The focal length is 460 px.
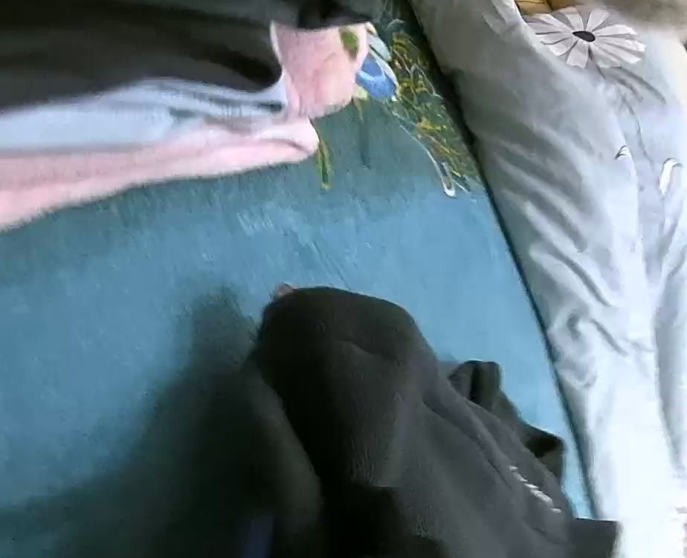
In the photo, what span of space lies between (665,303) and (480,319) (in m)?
0.673

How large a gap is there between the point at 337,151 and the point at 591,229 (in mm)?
276

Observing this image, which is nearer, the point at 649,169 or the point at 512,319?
the point at 512,319

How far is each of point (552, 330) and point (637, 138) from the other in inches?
19.27

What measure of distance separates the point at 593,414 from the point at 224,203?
1.296 ft

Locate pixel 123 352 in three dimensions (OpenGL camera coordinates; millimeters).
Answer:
(-82, -25, -155)

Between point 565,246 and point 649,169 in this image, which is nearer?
point 565,246

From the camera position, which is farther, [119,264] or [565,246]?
[565,246]

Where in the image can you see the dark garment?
(404, 420)

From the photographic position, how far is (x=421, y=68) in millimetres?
468

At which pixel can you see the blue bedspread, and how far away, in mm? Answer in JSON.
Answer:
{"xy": [47, 388], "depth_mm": 129}

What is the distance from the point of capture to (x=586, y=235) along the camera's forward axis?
16.19 inches

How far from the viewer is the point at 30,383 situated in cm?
12.5

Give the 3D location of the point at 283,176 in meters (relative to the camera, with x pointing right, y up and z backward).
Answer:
(-0.032, 0.058, -0.249)

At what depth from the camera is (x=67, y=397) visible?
13.3 cm

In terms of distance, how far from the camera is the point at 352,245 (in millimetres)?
268

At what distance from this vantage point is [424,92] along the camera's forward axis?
0.442m

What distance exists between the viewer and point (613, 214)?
1.353 ft

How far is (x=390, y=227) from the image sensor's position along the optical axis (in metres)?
0.303
